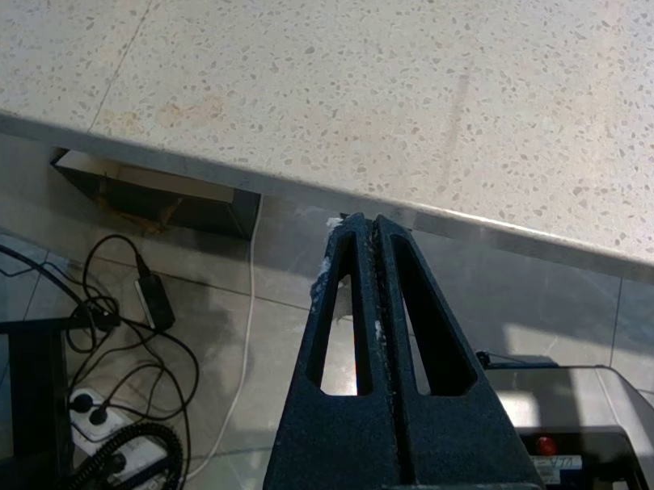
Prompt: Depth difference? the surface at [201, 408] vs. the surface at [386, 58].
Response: Around 750 mm.

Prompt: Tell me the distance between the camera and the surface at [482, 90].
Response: Around 277 mm.

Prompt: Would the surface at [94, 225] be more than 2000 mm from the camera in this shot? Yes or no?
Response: No.

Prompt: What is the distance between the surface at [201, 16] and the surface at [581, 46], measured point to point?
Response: Around 207 mm.

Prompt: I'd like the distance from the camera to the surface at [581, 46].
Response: Around 285 mm.

